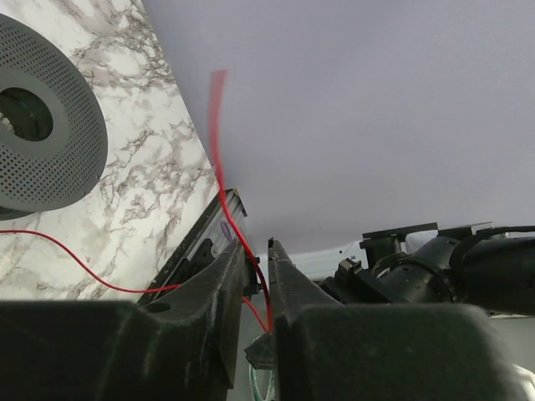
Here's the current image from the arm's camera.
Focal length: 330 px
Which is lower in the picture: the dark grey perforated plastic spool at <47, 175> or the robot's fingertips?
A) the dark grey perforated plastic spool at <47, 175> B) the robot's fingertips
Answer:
B
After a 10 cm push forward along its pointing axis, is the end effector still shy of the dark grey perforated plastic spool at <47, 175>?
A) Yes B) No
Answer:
A
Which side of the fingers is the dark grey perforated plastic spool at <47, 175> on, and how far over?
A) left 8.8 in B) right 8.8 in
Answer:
A
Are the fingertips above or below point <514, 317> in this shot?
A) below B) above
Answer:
B
